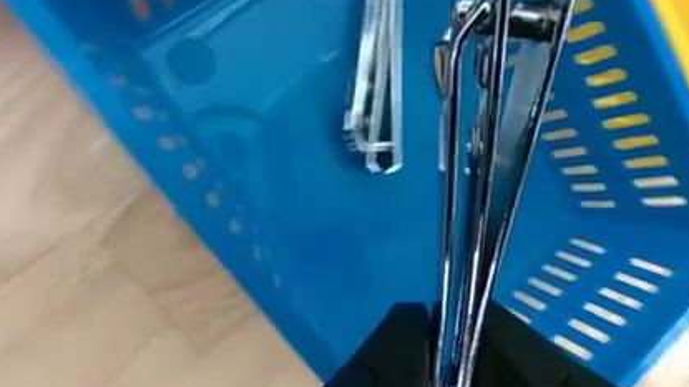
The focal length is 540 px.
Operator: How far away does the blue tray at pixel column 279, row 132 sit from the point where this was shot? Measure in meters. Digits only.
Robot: 0.16
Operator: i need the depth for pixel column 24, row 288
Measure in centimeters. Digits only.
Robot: 14
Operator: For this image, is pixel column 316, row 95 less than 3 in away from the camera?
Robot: nope
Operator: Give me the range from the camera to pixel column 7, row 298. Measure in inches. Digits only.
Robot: 6
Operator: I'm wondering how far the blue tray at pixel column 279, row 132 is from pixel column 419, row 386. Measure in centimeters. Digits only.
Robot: 10
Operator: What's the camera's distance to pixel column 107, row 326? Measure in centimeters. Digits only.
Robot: 15
